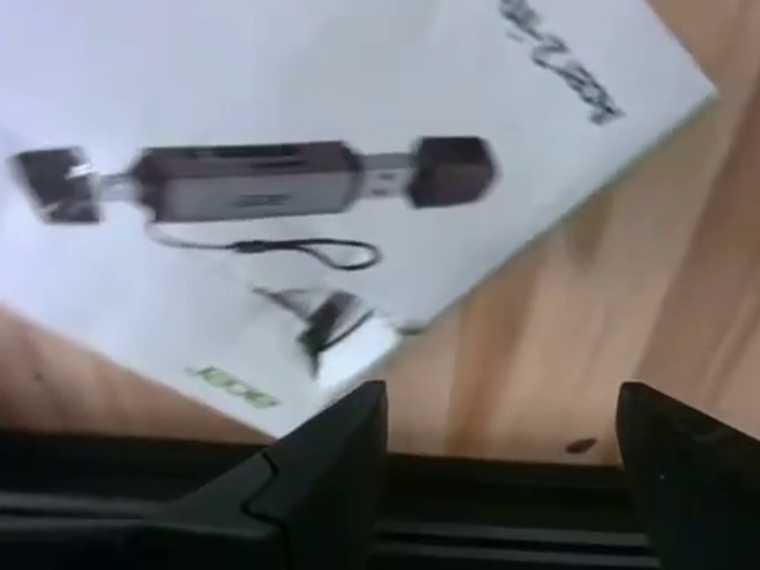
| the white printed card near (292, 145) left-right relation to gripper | Left |
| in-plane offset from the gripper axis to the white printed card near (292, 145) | Left by 4.1 centimeters, up by 4.8 centimeters |
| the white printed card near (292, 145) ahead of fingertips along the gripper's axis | 1.4 centimeters |
